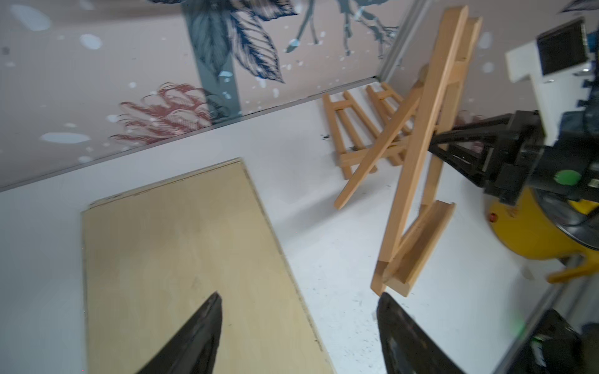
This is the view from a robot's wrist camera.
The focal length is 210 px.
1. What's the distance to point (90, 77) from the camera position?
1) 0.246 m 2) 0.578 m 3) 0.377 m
3) 0.377 m
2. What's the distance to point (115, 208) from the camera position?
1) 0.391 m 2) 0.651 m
1) 0.391 m
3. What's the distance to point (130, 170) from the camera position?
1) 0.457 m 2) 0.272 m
1) 0.457 m
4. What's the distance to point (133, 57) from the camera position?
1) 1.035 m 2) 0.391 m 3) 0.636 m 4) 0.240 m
2) 0.391 m
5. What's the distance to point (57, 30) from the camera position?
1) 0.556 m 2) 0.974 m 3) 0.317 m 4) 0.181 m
3) 0.317 m
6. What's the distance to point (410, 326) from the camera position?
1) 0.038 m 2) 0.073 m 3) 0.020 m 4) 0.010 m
2) 0.073 m
